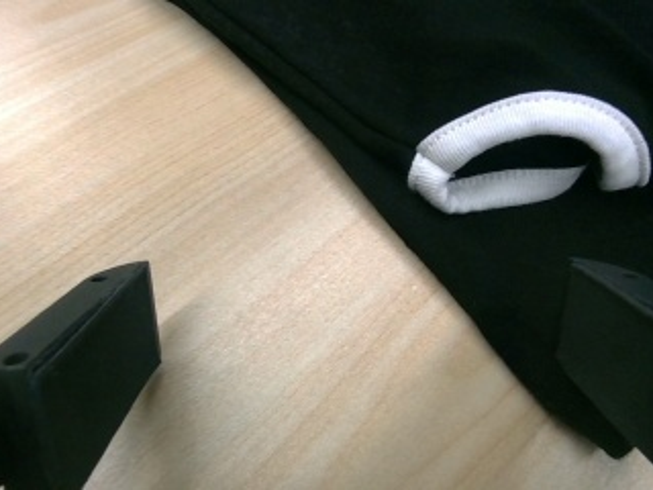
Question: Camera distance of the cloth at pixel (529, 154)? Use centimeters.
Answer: ~12.1 centimeters.

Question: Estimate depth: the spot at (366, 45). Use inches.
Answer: ~5.8 inches.

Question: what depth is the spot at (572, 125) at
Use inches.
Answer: ~4.1 inches.

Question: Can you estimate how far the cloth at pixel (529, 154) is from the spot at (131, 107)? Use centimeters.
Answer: ~12.3 centimeters.

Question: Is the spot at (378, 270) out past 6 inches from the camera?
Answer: No.

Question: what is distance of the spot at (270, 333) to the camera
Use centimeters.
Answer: ~11.1 centimeters.

